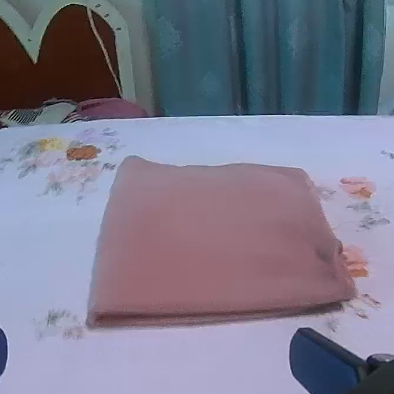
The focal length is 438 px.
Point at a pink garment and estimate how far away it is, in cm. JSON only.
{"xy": [213, 240], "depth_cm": 43.8}
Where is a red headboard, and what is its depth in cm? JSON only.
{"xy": [9, 59], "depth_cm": 157.9}
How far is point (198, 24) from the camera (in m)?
1.397
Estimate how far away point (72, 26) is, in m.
1.491
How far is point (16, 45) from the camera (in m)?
1.550
